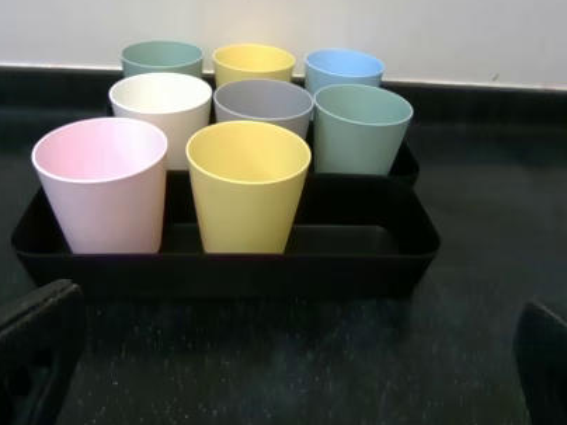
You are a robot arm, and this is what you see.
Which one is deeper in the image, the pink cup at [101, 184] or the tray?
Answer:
The tray.
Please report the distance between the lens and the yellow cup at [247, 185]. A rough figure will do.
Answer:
24 centimetres.
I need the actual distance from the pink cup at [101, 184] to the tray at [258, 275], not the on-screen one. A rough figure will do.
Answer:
10 centimetres.
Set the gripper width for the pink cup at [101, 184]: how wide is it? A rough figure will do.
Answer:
6 centimetres.
